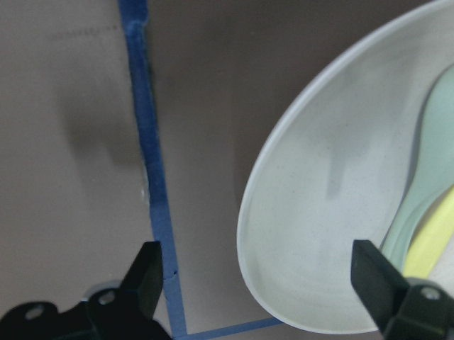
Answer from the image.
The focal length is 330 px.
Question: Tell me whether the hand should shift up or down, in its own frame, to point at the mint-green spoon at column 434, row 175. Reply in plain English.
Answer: To aim directly at the mint-green spoon at column 434, row 175, the end effector must shift, in its own frame, up.

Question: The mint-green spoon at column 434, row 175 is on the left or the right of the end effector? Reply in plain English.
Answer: The mint-green spoon at column 434, row 175 lies to the gripper's right.

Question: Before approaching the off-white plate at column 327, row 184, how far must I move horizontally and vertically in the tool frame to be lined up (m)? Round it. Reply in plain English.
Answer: To line the gripper up with the off-white plate at column 327, row 184 in its own frame, it should move 0.04 metres right and 0.03 metres up.

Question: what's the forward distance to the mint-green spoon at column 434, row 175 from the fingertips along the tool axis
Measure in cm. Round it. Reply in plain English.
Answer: To be level with the mint-green spoon at column 434, row 175, the gripper must still advance 2 centimetres.

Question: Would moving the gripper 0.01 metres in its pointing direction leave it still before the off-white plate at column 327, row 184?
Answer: Yep

